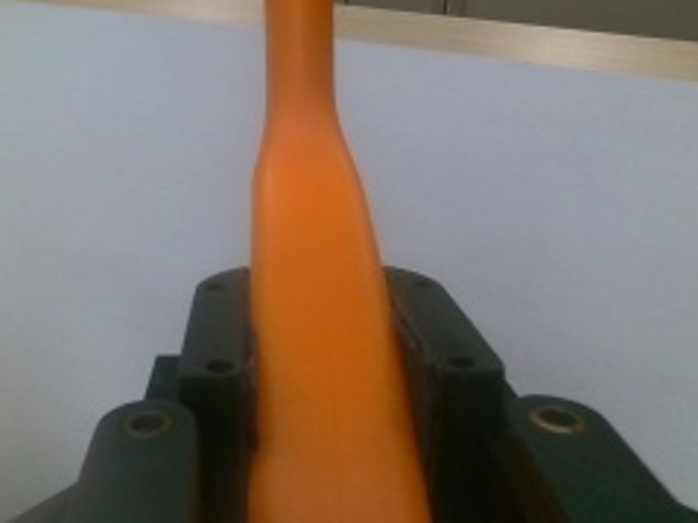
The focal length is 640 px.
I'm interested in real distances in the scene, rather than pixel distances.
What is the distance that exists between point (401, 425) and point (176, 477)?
3.4 cm

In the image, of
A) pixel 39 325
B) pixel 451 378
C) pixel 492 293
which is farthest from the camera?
pixel 492 293

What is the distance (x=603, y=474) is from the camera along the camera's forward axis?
65mm

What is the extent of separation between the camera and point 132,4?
445 mm

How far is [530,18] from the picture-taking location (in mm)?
1391

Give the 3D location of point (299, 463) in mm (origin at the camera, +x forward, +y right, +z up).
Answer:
(79, -6, -25)

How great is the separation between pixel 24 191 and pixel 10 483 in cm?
13.9

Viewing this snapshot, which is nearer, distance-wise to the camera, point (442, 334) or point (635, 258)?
point (442, 334)

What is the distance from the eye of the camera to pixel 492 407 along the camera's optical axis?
0.261 ft

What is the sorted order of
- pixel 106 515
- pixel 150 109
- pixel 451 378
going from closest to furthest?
pixel 106 515 → pixel 451 378 → pixel 150 109

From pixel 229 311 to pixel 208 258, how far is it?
139mm

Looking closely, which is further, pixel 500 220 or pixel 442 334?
pixel 500 220

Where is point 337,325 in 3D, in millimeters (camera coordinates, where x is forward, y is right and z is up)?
(95, -2, -10)

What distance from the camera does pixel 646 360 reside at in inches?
8.17

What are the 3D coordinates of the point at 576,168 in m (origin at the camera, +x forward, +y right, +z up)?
(0.283, 0.093, 0.039)

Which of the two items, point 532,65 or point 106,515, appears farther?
point 532,65

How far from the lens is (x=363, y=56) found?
0.353 m

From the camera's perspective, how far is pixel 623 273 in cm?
23.6

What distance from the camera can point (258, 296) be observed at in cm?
10.4

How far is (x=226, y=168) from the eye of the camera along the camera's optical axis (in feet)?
0.895

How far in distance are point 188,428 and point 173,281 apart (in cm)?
15.8

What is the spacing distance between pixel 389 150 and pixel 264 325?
203 millimetres

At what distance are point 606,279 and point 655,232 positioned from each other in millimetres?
36
